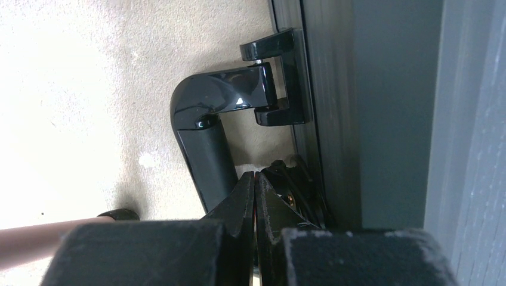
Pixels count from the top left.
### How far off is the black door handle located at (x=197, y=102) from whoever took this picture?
Its depth is about 11.8 centimeters.

